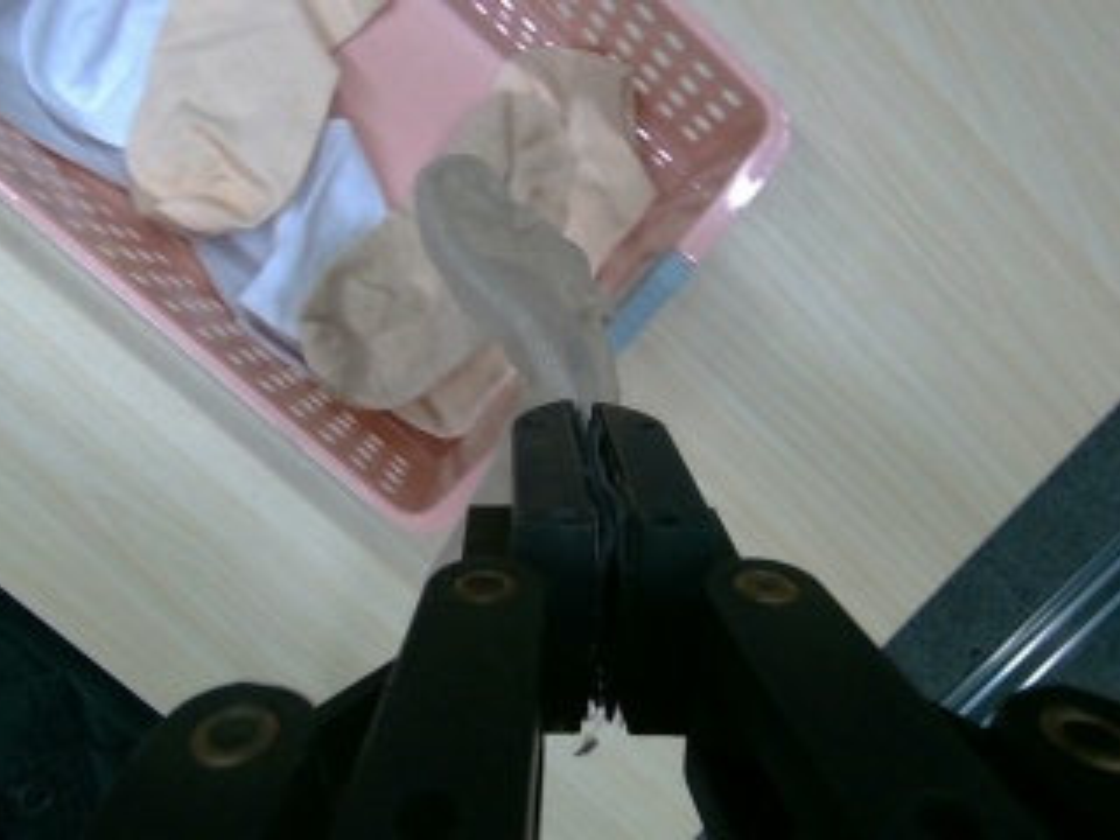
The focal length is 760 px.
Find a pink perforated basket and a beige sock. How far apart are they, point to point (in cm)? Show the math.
Pink perforated basket: at (712, 120), depth ≈ 31.2 cm
Beige sock: at (243, 75), depth ≈ 31.9 cm
Gap across the image ≈ 19.7 cm
Depth gap = 31.9 - 31.2 = 0.7 cm
Distance = √(gap across the image² + depth gap²) = √(19.7² + 0.7²) = 19.7 cm
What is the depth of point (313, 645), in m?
0.37
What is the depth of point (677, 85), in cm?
31.0
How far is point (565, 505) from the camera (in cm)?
8.3
